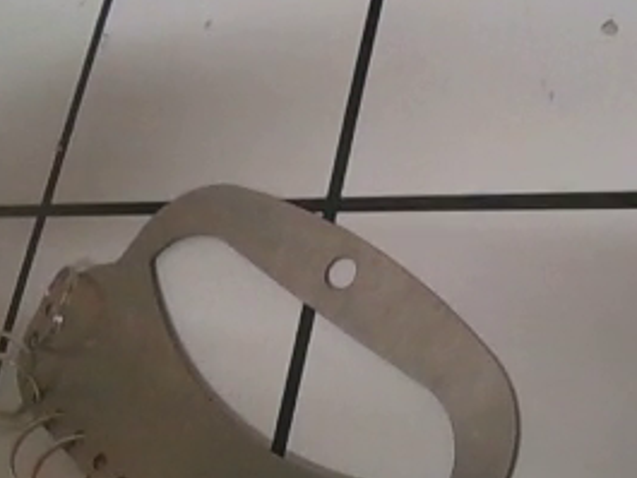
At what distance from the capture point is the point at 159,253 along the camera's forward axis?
0.829ft

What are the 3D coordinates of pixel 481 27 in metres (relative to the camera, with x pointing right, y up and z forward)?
(0.039, 0.050, 0.226)

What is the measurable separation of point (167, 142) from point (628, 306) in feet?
0.456

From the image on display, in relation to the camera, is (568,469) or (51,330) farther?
(51,330)

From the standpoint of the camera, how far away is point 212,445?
220 mm

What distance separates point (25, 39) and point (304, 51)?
0.115m

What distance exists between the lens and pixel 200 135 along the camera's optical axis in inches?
10.29

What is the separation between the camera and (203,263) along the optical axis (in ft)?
0.799

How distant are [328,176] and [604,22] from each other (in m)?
0.073

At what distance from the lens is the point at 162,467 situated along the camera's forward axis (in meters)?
0.225

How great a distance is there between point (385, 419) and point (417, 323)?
22 mm

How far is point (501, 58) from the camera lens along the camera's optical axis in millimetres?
219

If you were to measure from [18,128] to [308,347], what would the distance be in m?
0.140

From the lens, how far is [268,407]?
21.7 centimetres

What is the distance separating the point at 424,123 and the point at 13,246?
0.434 feet

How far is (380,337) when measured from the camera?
0.682 feet

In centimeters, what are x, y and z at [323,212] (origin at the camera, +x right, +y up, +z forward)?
(0.1, 0.6, 23.0)

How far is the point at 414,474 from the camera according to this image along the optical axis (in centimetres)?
19.1

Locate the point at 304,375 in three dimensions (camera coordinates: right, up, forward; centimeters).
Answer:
(-0.3, -3.1, 21.5)
